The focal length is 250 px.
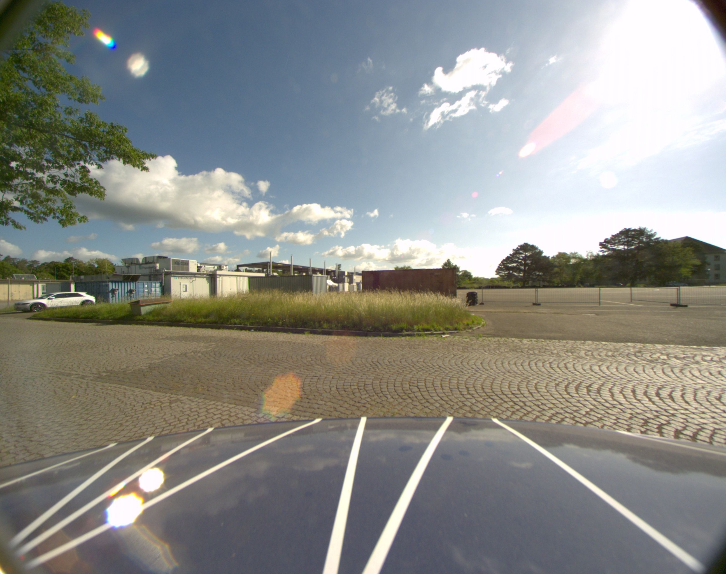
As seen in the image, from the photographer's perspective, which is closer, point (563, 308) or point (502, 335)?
point (502, 335)

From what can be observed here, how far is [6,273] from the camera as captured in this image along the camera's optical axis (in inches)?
3125

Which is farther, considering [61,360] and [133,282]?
[133,282]

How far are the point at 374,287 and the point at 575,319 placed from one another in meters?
10.5

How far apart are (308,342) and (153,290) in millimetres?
31043

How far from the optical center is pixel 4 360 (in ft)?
21.8

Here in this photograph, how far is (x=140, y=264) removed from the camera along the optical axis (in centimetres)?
3429

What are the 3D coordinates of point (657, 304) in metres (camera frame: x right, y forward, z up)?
(20.20, 17.59, -1.00)

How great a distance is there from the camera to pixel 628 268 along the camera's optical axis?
79.7 meters

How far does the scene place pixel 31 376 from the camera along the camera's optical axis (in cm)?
529

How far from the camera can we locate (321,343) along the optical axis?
800 centimetres

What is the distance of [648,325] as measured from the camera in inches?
387

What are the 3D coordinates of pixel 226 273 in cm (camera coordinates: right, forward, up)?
(-2044, 3787, 239)

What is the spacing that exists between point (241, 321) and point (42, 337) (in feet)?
23.4

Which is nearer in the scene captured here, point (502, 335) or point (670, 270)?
point (502, 335)

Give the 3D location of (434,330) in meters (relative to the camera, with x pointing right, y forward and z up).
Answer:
(2.43, 8.93, -1.42)

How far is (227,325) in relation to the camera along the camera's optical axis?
1130 centimetres

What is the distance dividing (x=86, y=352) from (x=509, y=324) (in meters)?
14.5

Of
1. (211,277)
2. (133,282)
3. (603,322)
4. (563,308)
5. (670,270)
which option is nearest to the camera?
(603,322)

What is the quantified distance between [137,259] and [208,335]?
1372 inches

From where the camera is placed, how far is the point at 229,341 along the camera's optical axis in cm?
839

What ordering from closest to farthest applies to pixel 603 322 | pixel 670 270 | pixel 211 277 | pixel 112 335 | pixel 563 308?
pixel 112 335 → pixel 603 322 → pixel 563 308 → pixel 211 277 → pixel 670 270

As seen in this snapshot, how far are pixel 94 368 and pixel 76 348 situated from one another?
11.0ft
